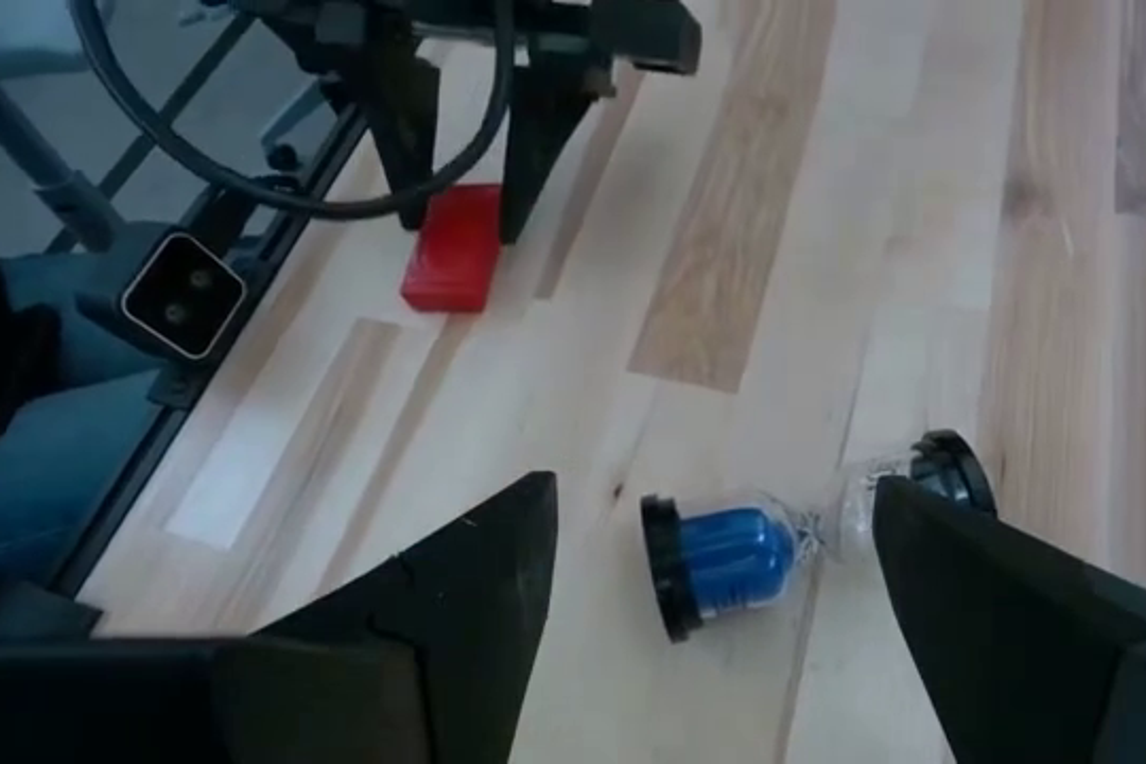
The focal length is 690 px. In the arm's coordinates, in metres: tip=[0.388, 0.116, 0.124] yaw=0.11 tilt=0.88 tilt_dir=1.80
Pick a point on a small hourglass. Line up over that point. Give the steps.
Small hourglass: pixel (790, 546)
Where the gripper would land: (741, 638)
Gap right in the picture ≈ 0.018 m
Gap up in the picture ≈ 0.023 m
Picture right, in the arm's axes = (cos(yaw), sin(yaw)) = (cos(0.11), sin(0.11)) = (0.994, 0.110)
Picture up, in the arm's axes = (-sin(yaw), cos(yaw)) = (-0.110, 0.994)
Move = gap right × picture right + gap up × picture up = 0.018 × (0.994, 0.110) + 0.023 × (-0.110, 0.994) = (0.015, 0.025) m
Target = tip + move = (0.388, 0.116) + (0.015, 0.025) = (0.403, 0.141) m
Distance to move = √(0.015² + 0.025²) = 0.029 m
Lined up before the move (within 0.02 m)? 0.029 ≥ 0.02, so no
